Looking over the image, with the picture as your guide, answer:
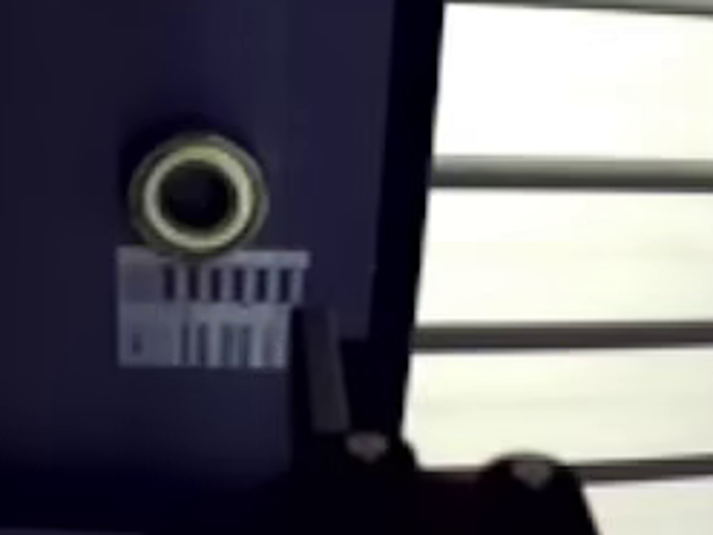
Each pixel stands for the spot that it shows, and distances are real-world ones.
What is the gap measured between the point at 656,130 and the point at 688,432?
103 millimetres

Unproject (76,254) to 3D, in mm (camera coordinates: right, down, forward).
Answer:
(-73, -3, 281)

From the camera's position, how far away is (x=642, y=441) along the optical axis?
0.336m

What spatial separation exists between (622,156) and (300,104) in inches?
3.54

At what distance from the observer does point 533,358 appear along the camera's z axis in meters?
0.318

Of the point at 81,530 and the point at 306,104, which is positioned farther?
the point at 81,530

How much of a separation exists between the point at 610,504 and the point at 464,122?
0.142 m

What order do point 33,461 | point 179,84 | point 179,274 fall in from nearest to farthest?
point 179,84
point 179,274
point 33,461

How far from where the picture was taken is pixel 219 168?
0.266 meters

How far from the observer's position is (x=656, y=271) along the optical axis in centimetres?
30.9

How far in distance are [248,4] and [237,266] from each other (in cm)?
6.9

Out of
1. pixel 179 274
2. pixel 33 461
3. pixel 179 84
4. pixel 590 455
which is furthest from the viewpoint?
pixel 590 455

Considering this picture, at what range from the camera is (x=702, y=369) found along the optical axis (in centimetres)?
32.8

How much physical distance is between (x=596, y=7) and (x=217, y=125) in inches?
4.06

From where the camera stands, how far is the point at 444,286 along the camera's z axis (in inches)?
11.95

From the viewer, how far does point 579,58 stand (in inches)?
11.00

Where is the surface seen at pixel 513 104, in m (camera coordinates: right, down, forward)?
(0.041, -0.042, 0.283)

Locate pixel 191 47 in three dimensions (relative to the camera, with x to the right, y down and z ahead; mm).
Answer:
(-40, -53, 261)

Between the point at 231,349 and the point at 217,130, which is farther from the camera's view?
the point at 231,349

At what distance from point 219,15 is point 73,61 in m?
0.038

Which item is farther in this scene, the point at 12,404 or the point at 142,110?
the point at 12,404

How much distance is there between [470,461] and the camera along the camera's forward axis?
1.082 ft

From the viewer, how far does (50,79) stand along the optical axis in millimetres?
260
